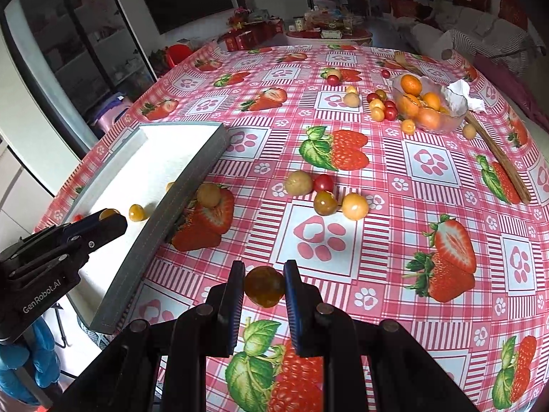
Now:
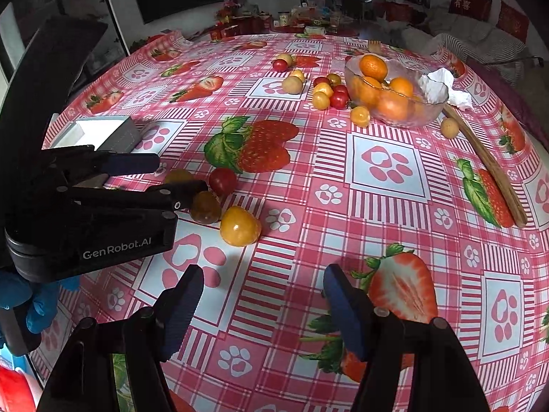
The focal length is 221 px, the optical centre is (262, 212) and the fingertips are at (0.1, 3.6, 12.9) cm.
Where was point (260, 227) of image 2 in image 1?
[368, 206]
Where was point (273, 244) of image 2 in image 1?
[374, 218]
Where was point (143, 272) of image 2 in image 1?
[278, 248]
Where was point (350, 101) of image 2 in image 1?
[399, 114]
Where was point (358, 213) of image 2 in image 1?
[420, 196]
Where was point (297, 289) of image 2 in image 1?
[395, 244]
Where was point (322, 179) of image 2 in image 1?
[393, 174]
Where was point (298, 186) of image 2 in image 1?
[379, 179]
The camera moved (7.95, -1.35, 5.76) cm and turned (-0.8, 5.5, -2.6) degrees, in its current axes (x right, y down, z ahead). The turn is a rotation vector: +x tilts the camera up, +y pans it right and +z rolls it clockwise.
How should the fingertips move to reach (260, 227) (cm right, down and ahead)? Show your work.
Match in image 1: (368, 206)
Lens distortion: too large to triangulate
Estimated depth: about 13.3 cm
Right of the camera = (x - centre x) * depth / focal length = (260 - 262) * 13.3 / 221 = -0.1 cm
Down from the camera = (y - centre y) * depth / focal length = (227 - 212) * 13.3 / 221 = 0.9 cm
Offset = (right, down, depth) - fingertips = (-0.1, 0.9, 13.3) - (0.1, 3.6, 12.9) = (-0.2, -2.7, 0.4) cm
Between the fingers? no
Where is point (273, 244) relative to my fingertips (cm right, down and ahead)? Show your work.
Match in image 1: (374, 218)
Lens distortion: too large to triangulate
Estimated depth: about 13.9 cm
Right of the camera = (x - centre x) * depth / focal length = (273 - 262) * 13.9 / 221 = 0.7 cm
Down from the camera = (y - centre y) * depth / focal length = (244 - 212) * 13.9 / 221 = 2.0 cm
Offset = (right, down, depth) - fingertips = (0.7, 2.0, 13.9) - (0.1, 3.6, 12.9) = (0.6, -1.6, 1.0) cm
Between the fingers? maybe
